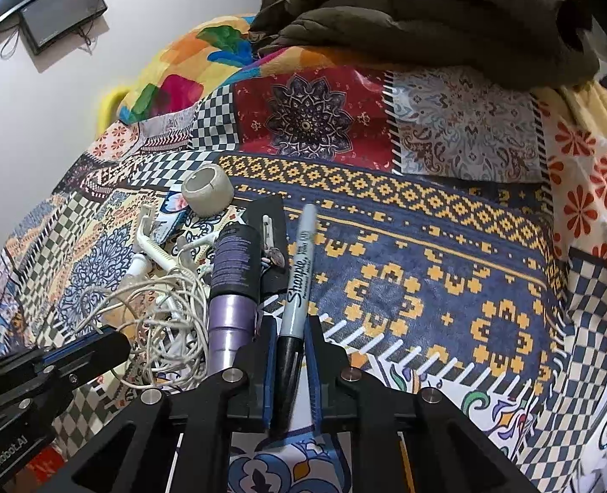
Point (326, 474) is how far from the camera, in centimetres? Roughly 8.3 centimetres.
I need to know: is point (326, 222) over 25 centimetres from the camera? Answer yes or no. No
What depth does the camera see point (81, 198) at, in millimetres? About 294 millimetres.
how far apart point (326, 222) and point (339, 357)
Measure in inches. Just about 3.6 inches.
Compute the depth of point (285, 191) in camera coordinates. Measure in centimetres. Close to 18.6 centimetres.
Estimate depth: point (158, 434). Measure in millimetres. Approximately 49 millimetres.
